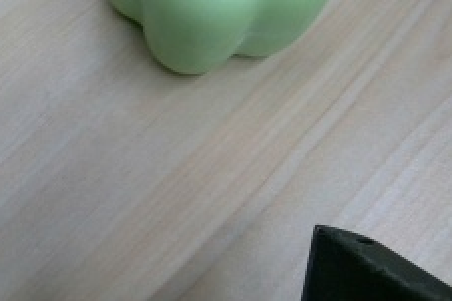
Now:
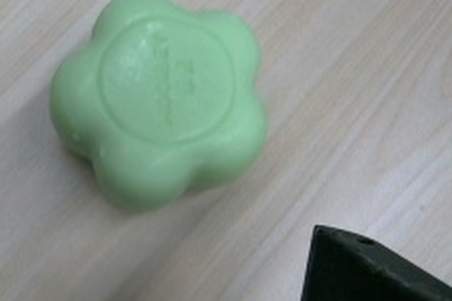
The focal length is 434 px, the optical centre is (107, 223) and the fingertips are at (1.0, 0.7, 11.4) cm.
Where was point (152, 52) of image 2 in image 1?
out of view
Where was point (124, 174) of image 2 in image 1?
out of view
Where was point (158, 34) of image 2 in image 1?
out of view
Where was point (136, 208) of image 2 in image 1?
[189, 63]
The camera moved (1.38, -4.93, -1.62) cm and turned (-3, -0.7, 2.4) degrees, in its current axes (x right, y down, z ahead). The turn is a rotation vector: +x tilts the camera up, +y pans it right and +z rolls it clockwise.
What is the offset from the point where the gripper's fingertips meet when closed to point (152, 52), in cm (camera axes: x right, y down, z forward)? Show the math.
Match in image 1: out of view, so can't triangulate
Estimated depth ≈ 12.1 cm
Right of the camera = (x - centre x) · depth / focal length = (152 - 107) · 12.1 / 434 = 1.3 cm
Down from the camera = (y - centre y) · depth / focal length = (52 - 223) · 12.1 / 434 = -4.8 cm
Offset = (right, down, depth) - fingertips = (1.3, -4.8, 12.1) - (1.0, 0.7, 11.4) = (0.3, -5.5, 0.7) cm
Would the fingertips close on that exact spot? no
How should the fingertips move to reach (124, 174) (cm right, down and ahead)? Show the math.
Match in image 1: out of view, so can't triangulate
Estimated depth ≈ 11.9 cm
Right of the camera = (x - centre x) · depth / focal length = (124 - 107) · 11.9 / 434 = 0.5 cm
Down from the camera = (y - centre y) · depth / focal length = (174 - 223) · 11.9 / 434 = -1.3 cm
Offset = (right, down, depth) - fingertips = (0.5, -1.3, 11.9) - (1.0, 0.7, 11.4) = (-0.5, -2.0, 0.5) cm
Would the fingertips close on that exact spot? no
